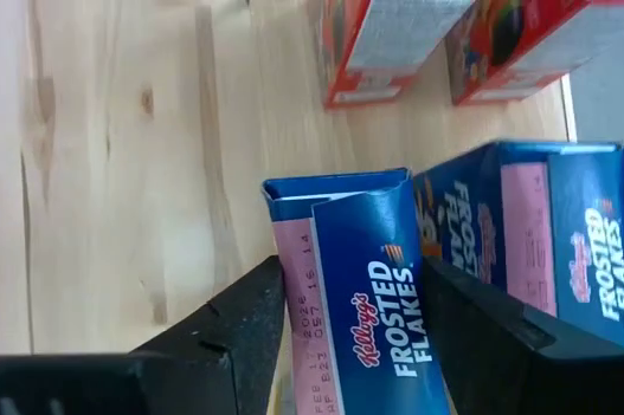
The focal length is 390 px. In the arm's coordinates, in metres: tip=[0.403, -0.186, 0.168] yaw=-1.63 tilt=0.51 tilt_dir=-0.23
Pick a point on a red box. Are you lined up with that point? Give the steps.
Red box: at (379, 36)
Going straight down, the gripper lands at: (363, 275)
Gap right in the picture ≈ 0.012 m
Gap up in the picture ≈ 0.088 m
Picture right, in the arm's axes = (cos(yaw), sin(yaw)) = (cos(-1.63), sin(-1.63)) = (-0.059, -0.998)
Picture up, in the arm's axes = (-sin(yaw), cos(yaw)) = (0.998, -0.059)
Move = gap right × picture right + gap up × picture up = 0.012 × (-0.059, -0.998) + 0.088 × (0.998, -0.059) = (0.087, -0.017) m
Goal = tip + move = (0.403, -0.186) + (0.087, -0.017) = (0.490, -0.203) m
Length of the move = √(0.087² + (-0.017)²) = 0.089 m
Lined up (within 0.02 m)? 0.089 ≥ 0.02, so no
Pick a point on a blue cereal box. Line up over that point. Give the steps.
Blue cereal box: at (368, 382)
Going straight down, the gripper lands at: (363, 275)
Gap right in the picture ≈ 0.000 m
Gap up in the picture ≈ -0.026 m
Picture right, in the arm's axes = (cos(yaw), sin(yaw)) = (cos(-1.63), sin(-1.63)) = (-0.059, -0.998)
Picture up, in the arm's axes = (-sin(yaw), cos(yaw)) = (0.998, -0.059)
Move = gap right × picture right + gap up × picture up = 0.000 × (-0.059, -0.998) + (-0.026) × (0.998, -0.059) = (-0.026, 0.002) m
Goal = tip + move = (0.403, -0.186) + (-0.026, 0.002) = (0.377, -0.184) m
Length of the move = √((-0.026)² + 0.002²) = 0.026 m
Already lined up (within 0.02 m)? 0.026 ≥ 0.02, so no
